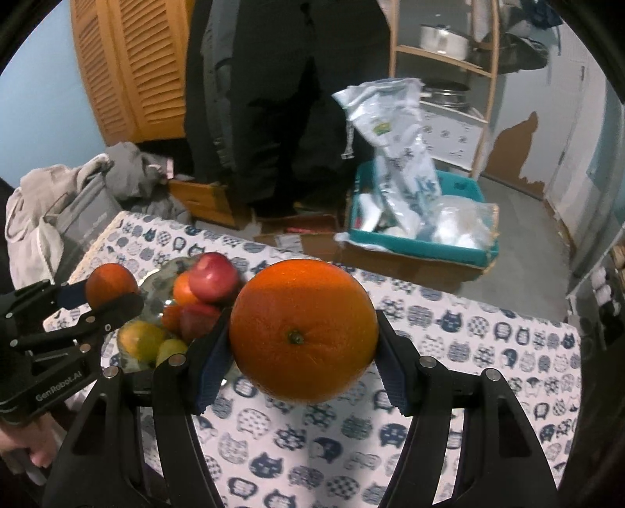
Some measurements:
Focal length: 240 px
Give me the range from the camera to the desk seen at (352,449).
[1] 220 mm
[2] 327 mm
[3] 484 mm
[1] 220 mm
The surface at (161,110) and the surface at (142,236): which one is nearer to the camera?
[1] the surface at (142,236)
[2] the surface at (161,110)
[1] the surface at (142,236)
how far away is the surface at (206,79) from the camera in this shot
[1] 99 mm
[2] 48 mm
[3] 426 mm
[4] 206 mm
[3] 426 mm
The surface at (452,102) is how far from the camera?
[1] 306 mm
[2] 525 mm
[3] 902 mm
[2] 525 mm
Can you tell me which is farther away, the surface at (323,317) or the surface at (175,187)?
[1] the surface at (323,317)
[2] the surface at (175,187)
[2] the surface at (175,187)
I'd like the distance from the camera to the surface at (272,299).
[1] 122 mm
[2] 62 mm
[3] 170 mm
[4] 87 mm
[4] 87 mm
